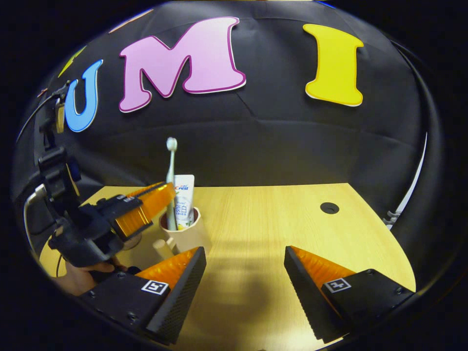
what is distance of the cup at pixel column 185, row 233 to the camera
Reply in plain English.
210 millimeters.
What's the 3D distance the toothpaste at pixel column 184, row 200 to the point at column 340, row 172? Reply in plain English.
Best guess: 459 millimeters.
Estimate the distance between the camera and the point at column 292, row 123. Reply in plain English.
355 millimeters, roughly.
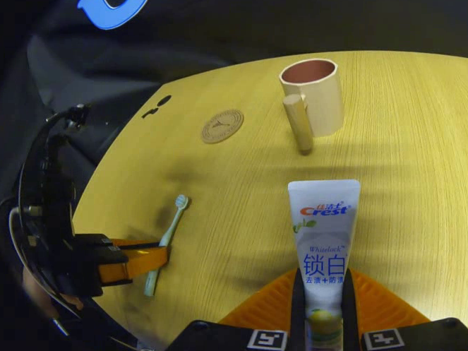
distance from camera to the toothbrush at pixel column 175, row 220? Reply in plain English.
334 millimeters or so.
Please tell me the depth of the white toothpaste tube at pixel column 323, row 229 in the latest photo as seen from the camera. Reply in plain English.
Approximately 116 millimeters.
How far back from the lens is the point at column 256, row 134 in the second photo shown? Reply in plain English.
It's about 366 millimeters away.
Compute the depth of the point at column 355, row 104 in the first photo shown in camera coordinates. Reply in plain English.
Looks like 287 millimeters.
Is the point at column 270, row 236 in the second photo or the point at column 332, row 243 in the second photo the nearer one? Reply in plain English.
The point at column 332, row 243 in the second photo, I think.
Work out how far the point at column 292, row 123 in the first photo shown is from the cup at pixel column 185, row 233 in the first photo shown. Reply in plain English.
Somewhere around 360 millimeters.
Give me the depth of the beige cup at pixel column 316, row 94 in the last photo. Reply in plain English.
The beige cup at pixel column 316, row 94 in the last photo sits about 247 millimeters away.
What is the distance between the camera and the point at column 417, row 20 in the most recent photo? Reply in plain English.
Depth: 236 millimeters.
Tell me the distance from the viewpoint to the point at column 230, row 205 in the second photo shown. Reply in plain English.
It's 305 millimeters away.
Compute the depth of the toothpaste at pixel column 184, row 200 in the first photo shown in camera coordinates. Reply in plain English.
Approximately 259 millimeters.
